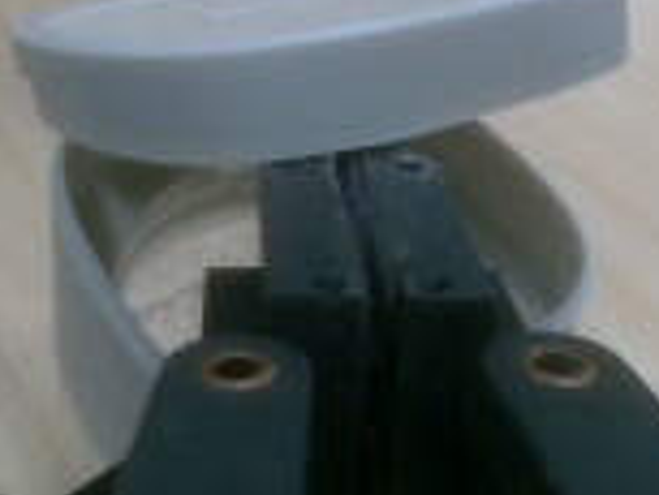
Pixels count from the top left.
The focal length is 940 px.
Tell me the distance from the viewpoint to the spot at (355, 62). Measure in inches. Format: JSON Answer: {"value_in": 3.8}
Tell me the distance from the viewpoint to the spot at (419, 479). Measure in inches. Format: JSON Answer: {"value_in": 3.2}
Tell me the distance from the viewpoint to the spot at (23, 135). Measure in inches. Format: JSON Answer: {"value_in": 11.8}
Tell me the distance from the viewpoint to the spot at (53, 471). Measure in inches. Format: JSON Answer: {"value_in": 8.7}
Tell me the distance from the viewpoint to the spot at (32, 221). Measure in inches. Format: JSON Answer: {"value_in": 10.8}
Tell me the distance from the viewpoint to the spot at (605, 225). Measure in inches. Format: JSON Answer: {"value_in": 12.2}
